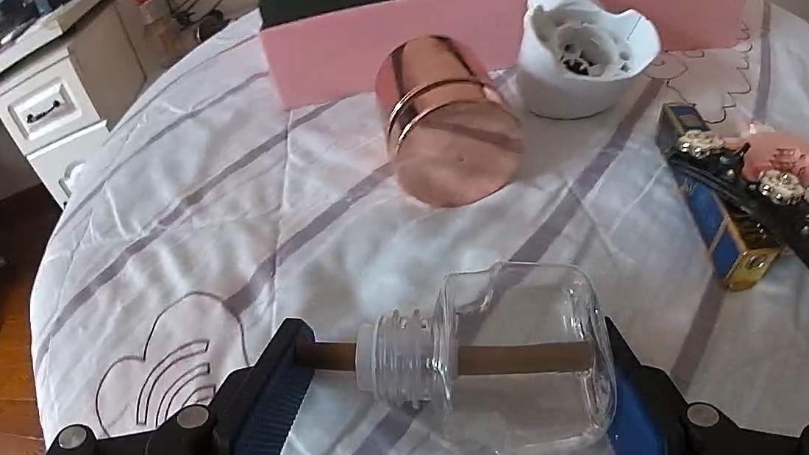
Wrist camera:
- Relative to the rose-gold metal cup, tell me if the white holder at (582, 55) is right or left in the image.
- right
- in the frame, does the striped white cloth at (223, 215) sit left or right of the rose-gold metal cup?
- left
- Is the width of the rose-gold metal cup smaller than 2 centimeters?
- no
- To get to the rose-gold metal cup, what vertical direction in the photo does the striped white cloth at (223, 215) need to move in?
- up
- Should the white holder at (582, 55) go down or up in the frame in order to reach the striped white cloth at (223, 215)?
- down
